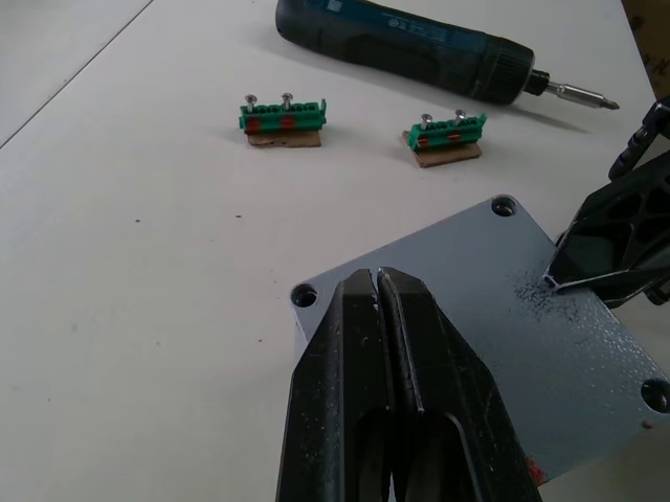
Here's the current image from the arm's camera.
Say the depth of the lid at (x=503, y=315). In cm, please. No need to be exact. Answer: ~11 centimetres
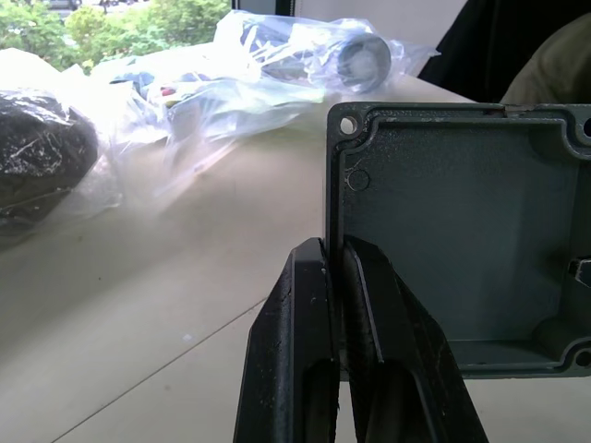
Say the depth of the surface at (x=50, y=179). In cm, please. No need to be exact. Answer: ~24 centimetres
